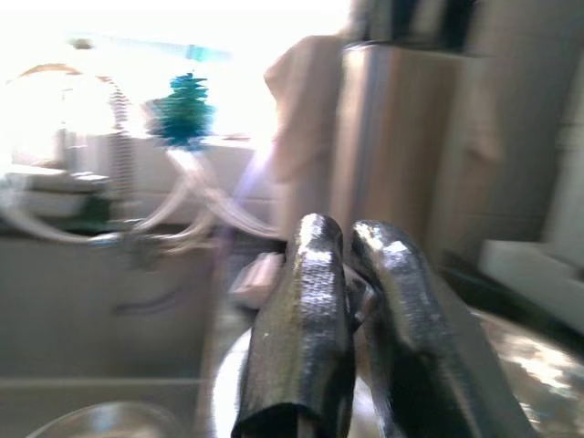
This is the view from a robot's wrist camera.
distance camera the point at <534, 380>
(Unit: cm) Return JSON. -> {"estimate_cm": 22.3}
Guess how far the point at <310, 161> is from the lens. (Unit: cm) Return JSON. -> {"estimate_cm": 40.9}
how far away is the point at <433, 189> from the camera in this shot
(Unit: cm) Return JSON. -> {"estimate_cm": 31.6}
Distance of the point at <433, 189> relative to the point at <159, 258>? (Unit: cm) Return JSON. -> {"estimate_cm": 28.9}
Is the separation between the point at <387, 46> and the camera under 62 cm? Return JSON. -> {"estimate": true}
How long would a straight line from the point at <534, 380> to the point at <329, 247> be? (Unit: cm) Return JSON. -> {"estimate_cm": 22.7}
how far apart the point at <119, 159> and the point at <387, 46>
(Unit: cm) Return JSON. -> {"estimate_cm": 26.9}
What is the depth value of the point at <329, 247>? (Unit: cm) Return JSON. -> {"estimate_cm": 7.5}
